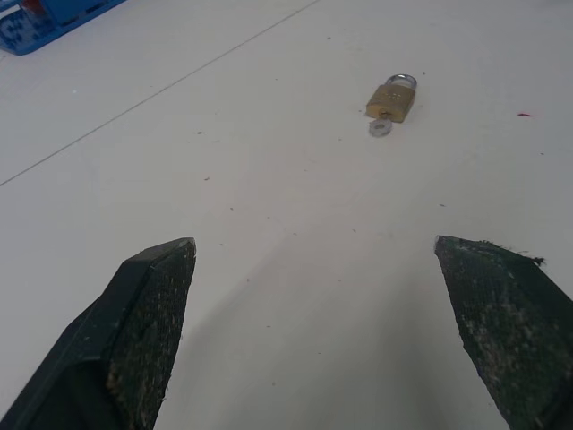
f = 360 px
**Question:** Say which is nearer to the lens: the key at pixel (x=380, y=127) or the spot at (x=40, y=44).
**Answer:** the key at pixel (x=380, y=127)

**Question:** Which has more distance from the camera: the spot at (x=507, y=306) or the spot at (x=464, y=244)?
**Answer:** the spot at (x=464, y=244)

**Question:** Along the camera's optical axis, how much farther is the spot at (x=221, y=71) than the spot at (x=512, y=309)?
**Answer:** 21.5 cm

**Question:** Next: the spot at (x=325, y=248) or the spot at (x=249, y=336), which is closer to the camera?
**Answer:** the spot at (x=249, y=336)

